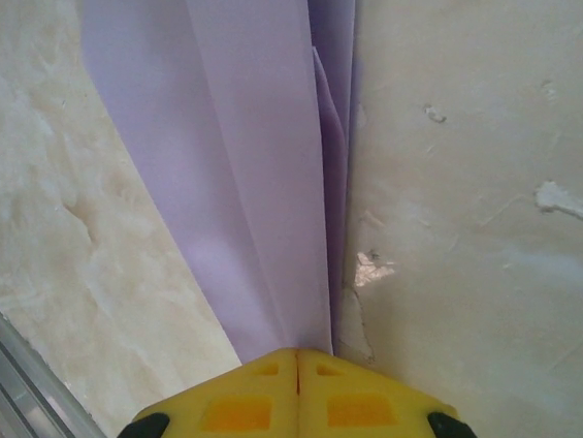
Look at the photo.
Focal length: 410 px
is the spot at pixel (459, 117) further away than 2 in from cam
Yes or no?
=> yes
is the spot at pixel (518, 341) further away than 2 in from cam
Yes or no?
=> yes
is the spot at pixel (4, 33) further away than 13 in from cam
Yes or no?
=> no
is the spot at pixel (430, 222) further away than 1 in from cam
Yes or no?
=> yes
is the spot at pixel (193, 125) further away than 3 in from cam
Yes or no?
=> yes
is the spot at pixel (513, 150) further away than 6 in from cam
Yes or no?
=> no
